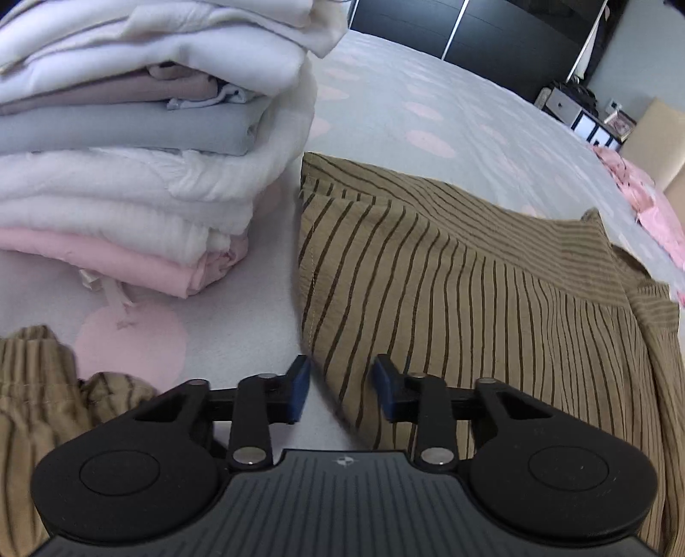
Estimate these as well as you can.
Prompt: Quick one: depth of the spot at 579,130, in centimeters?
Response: It's about 121.9 centimeters away.

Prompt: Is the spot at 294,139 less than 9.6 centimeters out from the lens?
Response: No.

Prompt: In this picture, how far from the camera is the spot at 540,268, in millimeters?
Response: I'd say 276 millimeters.

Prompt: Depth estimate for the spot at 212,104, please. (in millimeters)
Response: Looks like 108 millimeters.

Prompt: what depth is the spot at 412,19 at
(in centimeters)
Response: It's roughly 155.3 centimeters from the lens.

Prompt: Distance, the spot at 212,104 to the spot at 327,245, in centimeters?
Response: Just about 10.8 centimeters.

